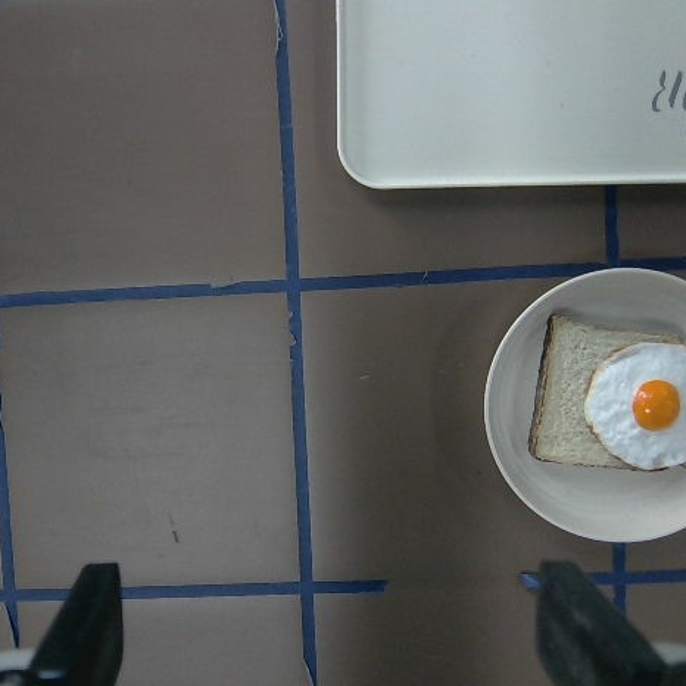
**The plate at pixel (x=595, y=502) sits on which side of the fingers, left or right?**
right

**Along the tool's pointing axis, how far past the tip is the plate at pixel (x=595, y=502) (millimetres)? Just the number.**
343

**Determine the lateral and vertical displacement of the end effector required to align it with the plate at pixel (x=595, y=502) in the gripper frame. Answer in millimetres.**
right by 232; down by 106

